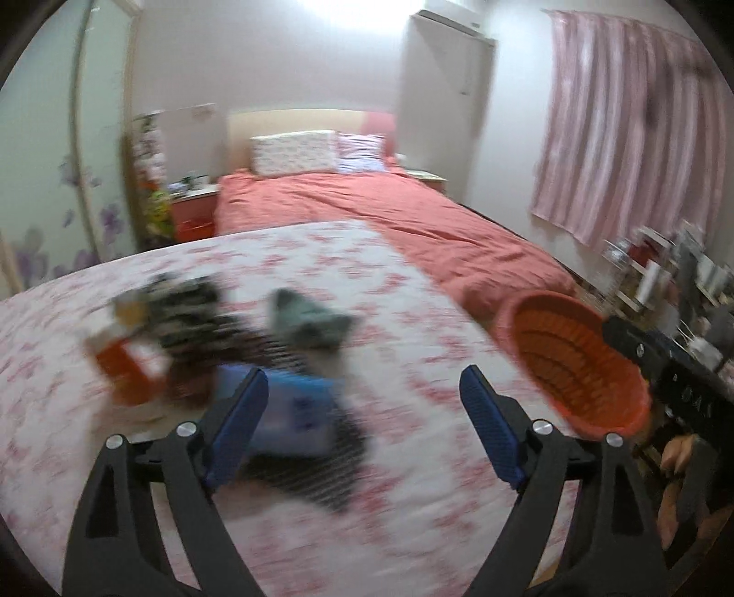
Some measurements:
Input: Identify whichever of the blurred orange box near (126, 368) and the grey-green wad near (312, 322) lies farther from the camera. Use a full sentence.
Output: Of the blurred orange box near (126, 368) and the grey-green wad near (312, 322), the more distant from the viewpoint is the grey-green wad.
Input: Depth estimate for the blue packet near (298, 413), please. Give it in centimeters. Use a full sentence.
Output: The estimated depth of the blue packet near (298, 413) from the camera is 15.6cm.
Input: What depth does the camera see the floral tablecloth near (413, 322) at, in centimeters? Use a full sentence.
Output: From the viewpoint of this photo, the floral tablecloth near (413, 322) is 30.4cm away.
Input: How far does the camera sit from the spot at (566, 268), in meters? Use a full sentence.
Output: Seen from the camera, the spot at (566, 268) lies at a depth of 2.145m.
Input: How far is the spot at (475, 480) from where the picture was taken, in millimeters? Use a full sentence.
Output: The estimated depth of the spot at (475, 480) from the camera is 162mm.
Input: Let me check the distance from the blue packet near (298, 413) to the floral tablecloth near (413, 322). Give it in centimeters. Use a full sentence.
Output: A string stretched from the blue packet near (298, 413) to the floral tablecloth near (413, 322) would measure 17.9cm.
